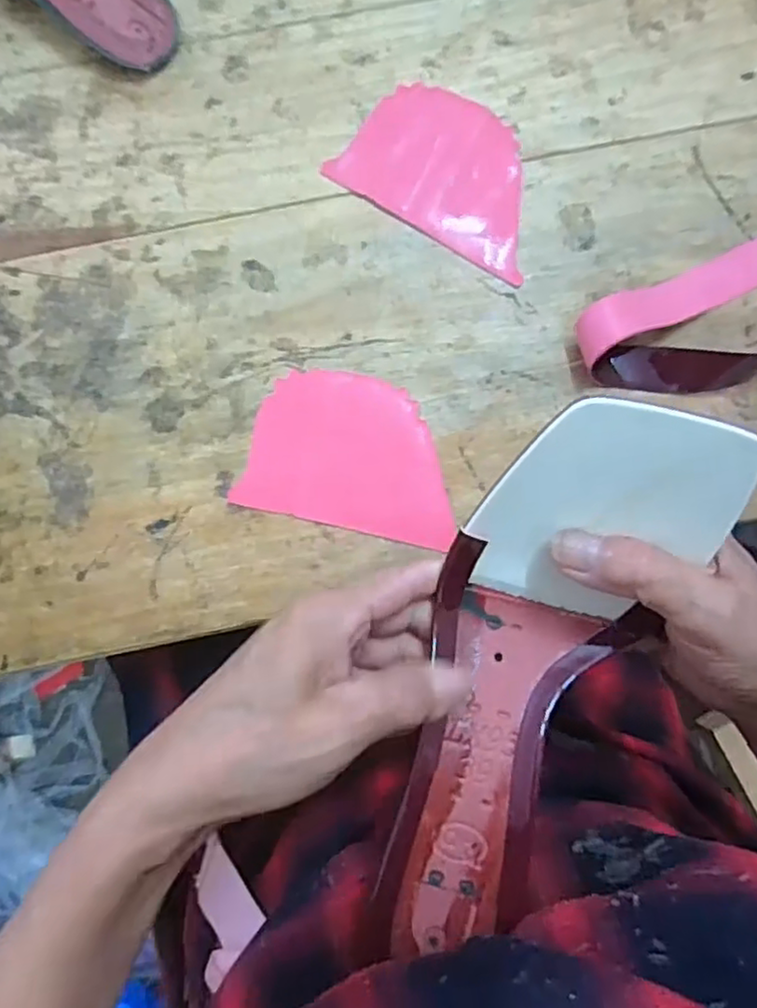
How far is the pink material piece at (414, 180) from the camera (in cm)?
39.8
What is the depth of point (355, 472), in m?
0.371
